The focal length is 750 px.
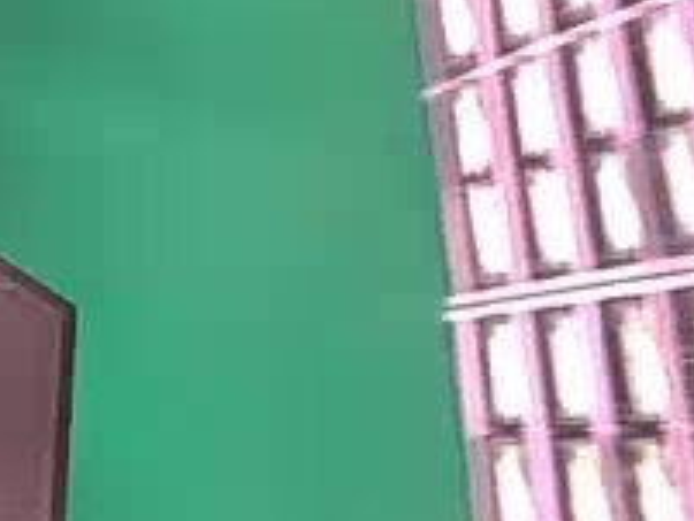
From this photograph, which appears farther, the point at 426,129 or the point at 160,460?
the point at 426,129

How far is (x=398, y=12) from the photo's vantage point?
0.57m

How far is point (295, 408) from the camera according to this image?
16.04 inches

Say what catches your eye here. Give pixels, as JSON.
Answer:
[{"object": "nut", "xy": [22, 429]}]

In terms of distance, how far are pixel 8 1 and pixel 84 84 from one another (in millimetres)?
50

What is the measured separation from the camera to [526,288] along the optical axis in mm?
510

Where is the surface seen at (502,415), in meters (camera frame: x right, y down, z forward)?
(0.098, 0.101, 0.509)

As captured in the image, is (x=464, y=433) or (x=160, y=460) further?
(x=464, y=433)

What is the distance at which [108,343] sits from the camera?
1.066 feet

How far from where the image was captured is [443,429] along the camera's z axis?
1.666 feet

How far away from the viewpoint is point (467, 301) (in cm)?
53.5

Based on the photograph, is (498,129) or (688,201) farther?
(498,129)

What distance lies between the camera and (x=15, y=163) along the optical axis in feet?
1.00

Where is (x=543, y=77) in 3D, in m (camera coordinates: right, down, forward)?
(0.128, -0.122, 0.520)

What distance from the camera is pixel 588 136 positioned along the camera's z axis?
0.50 meters

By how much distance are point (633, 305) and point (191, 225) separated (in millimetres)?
265

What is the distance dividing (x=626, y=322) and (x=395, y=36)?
25.4 centimetres

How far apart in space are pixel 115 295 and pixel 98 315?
0.01 meters
